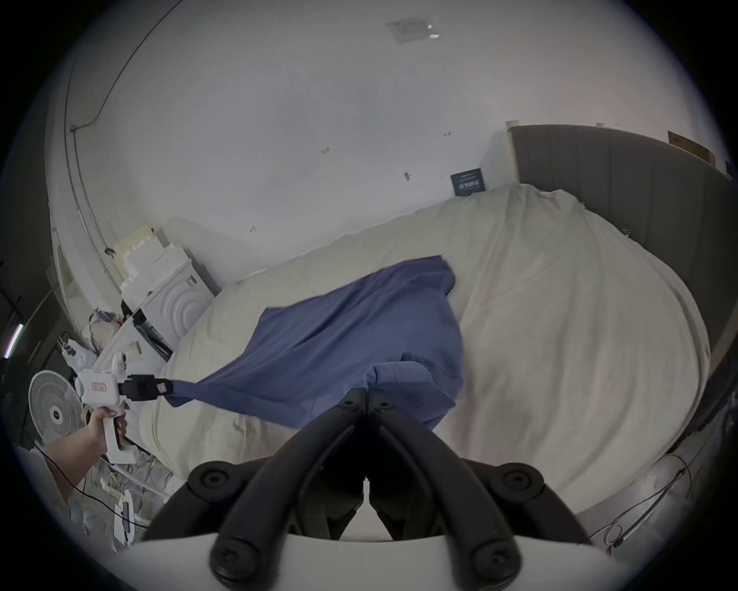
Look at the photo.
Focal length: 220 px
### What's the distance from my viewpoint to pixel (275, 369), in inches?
16.9in

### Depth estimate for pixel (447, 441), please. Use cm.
24.7cm

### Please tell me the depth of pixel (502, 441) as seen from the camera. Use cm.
21.1cm

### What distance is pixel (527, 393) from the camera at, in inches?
9.5in

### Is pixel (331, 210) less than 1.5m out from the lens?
yes

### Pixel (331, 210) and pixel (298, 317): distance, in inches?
30.2in

